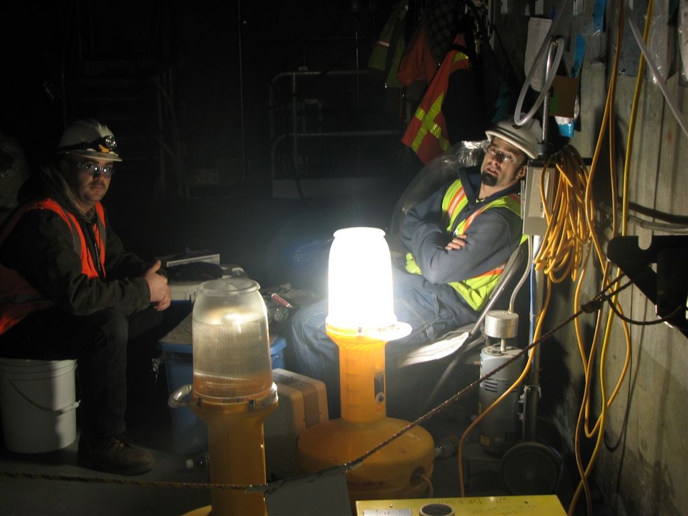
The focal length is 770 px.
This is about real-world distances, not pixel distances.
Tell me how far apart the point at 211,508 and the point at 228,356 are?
485mm

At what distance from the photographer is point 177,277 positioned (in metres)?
3.92

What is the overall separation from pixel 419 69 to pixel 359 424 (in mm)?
2812

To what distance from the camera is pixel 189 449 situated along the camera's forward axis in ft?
11.0

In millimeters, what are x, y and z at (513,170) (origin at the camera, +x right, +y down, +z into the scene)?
(755, -390, 3408)

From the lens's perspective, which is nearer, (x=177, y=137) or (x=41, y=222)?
(x=41, y=222)

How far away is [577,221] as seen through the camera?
8.45 ft

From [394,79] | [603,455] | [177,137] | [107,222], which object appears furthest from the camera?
[177,137]

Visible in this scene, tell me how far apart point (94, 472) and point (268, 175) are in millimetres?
3927

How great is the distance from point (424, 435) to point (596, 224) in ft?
3.25

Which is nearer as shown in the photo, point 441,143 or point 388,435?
point 388,435

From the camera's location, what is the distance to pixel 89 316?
3.22 m

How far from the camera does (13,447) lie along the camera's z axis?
10.9ft

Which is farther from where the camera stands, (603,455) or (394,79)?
(394,79)

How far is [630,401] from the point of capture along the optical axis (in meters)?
2.49

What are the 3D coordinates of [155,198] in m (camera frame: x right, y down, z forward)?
(-1.61, -0.51, 6.53)

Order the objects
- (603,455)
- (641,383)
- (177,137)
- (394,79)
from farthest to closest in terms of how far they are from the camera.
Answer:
(177,137) > (394,79) > (603,455) > (641,383)

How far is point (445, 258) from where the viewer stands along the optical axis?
135 inches

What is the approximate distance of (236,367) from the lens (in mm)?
2131

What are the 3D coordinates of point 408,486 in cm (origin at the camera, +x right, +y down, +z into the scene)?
(23, 81, 271)

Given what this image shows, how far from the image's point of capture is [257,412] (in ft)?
7.02

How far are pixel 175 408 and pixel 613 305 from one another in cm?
201

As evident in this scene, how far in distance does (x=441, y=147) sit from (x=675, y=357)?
8.27ft
